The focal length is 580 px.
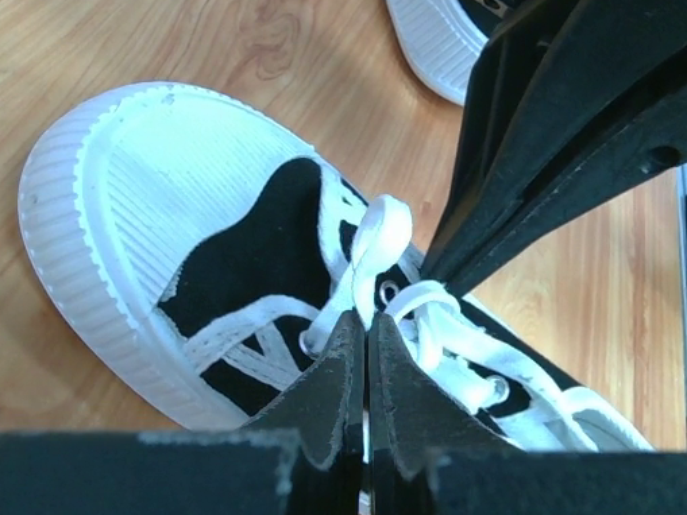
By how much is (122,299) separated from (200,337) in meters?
0.02

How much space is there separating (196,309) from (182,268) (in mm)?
10

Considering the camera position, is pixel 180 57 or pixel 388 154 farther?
pixel 388 154

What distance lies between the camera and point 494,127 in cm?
16.7

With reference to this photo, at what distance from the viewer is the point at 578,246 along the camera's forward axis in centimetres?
36.9

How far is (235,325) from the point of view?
0.14m

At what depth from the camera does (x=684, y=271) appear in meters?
0.48

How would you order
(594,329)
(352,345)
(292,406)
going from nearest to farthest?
(292,406) < (352,345) < (594,329)

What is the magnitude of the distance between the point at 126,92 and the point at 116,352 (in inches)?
2.66

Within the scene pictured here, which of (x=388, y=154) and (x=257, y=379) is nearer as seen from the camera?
(x=257, y=379)

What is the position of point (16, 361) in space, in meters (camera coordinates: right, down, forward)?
(-0.083, 0.027, 0.152)

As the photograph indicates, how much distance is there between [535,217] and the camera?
0.523 feet

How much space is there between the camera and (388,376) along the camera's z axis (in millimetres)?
101

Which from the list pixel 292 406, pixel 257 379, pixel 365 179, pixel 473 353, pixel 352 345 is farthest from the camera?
pixel 365 179

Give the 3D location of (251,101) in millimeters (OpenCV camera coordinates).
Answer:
(-36, -62, 232)

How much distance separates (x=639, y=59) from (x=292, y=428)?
3.98 inches

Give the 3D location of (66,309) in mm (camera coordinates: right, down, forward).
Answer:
(-69, 13, 148)

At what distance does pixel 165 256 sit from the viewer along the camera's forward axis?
14.2cm

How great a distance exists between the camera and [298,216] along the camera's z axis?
0.18m

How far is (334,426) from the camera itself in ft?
0.26

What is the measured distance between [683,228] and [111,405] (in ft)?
1.70

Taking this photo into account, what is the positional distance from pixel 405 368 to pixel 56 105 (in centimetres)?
14.1

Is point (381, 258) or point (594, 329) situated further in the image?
point (594, 329)
